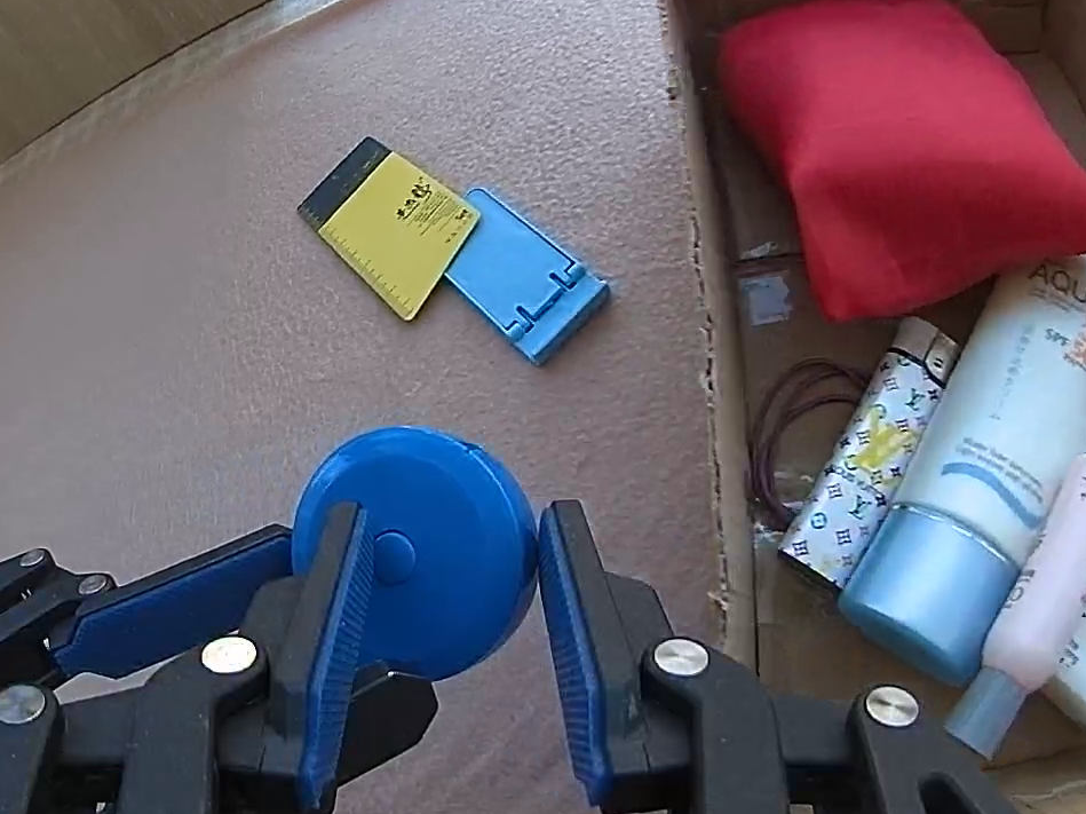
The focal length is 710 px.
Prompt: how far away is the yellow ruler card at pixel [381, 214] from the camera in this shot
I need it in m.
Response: 0.295 m

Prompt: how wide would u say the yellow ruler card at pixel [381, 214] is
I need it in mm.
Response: 50 mm

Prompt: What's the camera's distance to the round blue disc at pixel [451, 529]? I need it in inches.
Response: 4.8 in

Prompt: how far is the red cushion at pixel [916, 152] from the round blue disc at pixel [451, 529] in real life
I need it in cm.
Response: 14.6 cm

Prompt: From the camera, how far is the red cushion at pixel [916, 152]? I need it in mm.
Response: 148 mm

